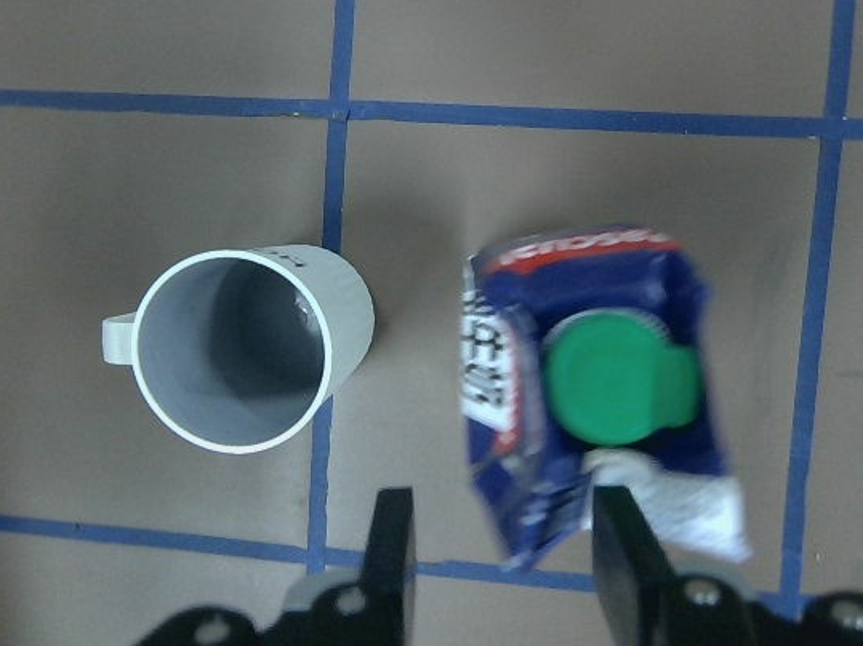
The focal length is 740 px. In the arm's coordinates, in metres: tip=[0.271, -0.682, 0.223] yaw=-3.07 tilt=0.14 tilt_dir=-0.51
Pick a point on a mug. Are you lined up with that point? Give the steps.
Mug: pixel (239, 341)
Spot straight below the gripper: (514, 447)
Offset right in the picture ≈ -0.147 m
Offset up in the picture ≈ 0.016 m
Picture right, in the arm's axes = (cos(yaw), sin(yaw)) = (cos(-3.07), sin(-3.07)) = (-0.997, -0.072)
Picture up, in the arm's axes = (-sin(yaw), cos(yaw)) = (0.072, -0.997)
Move = offset right × picture right + offset up × picture up = -0.147 × (-0.997, -0.072) + 0.016 × (0.072, -0.997) = (0.148, -0.005) m
New position = tip + move = (0.271, -0.682) + (0.148, -0.005) = (0.419, -0.687) m
Distance to move = √(0.148² + (-0.005)²) = 0.148 m
Lined up (within 0.02 m)? 0.148 ≥ 0.02, so no
